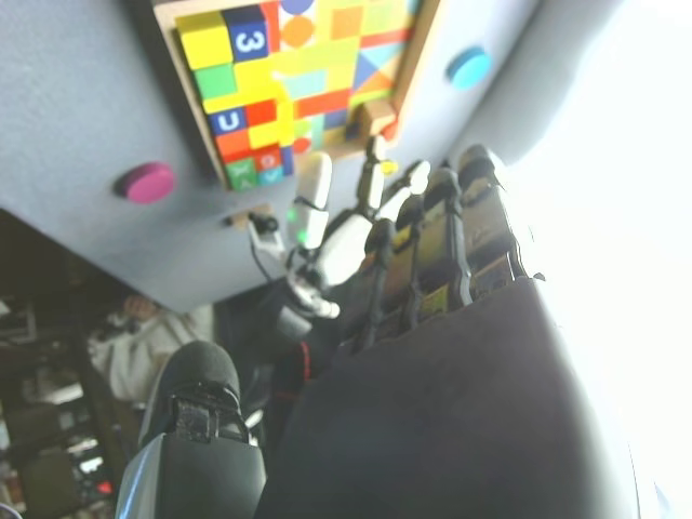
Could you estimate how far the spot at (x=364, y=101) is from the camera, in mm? 384mm
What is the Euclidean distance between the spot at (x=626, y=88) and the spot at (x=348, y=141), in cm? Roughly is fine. 33cm
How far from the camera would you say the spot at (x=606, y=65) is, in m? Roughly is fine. 0.41m
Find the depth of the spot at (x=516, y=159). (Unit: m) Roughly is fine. 0.57m
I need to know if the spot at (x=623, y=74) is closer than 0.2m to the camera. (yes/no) no
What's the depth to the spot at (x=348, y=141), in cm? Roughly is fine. 43cm
